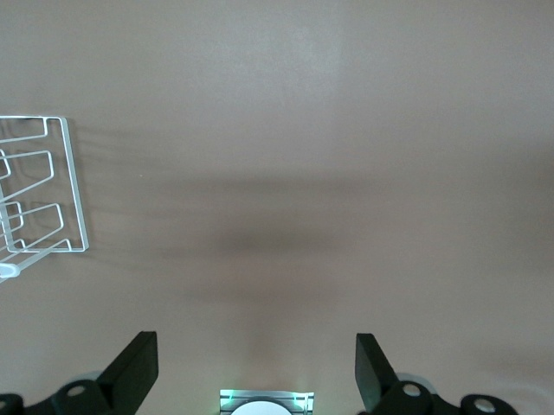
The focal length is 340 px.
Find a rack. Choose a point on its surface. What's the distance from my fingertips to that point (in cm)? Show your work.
Where the fingertips would meet: at (258, 337), depth ≈ 16.4 cm
Rack: at (41, 207), depth ≈ 57.3 cm
Forward = object depth - fingertip depth = 57.3 - 16.4 = 40.9 cm
Right of the fingertips ≈ -40.1 cm
Down from the fingertips ≈ -6.8 cm
Total distance = √(forward² + right² + down²) = √(40.9² + (-40.1)² + (-6.8)²) = 57.7 cm
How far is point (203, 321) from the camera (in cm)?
64.6
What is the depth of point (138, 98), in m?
0.522
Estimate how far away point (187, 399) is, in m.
0.706
